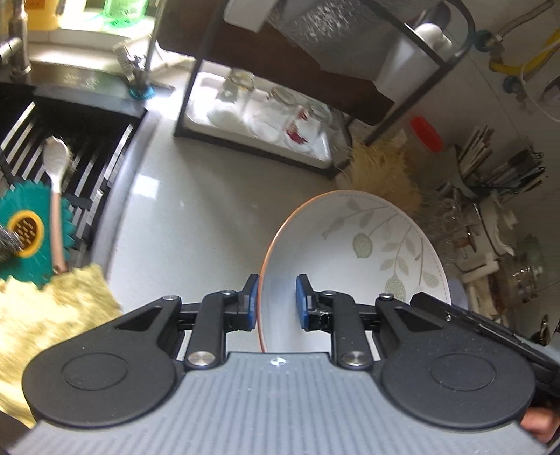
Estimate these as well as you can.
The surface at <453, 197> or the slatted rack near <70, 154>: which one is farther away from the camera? surface at <453, 197>
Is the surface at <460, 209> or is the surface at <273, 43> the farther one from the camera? surface at <460, 209>
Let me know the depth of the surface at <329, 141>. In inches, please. 19.6
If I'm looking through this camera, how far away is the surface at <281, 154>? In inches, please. 16.9
